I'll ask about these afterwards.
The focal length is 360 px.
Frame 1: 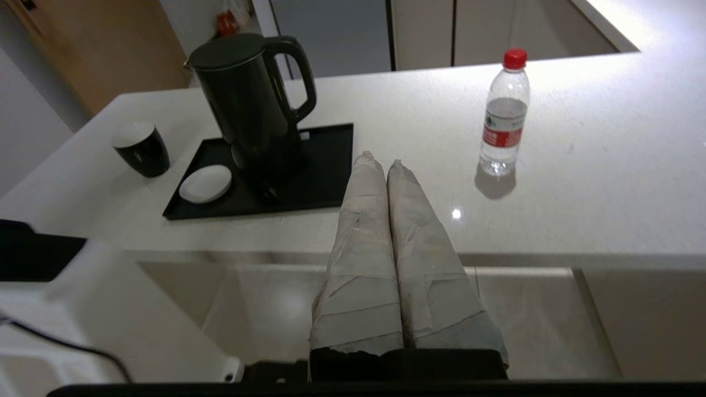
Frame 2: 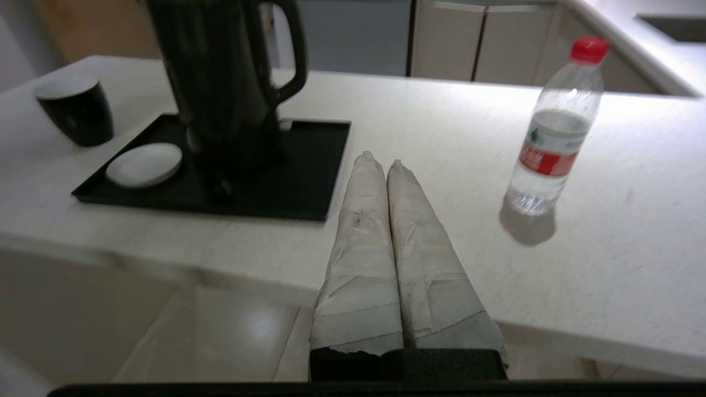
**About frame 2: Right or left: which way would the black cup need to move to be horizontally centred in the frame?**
right

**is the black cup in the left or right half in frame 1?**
left

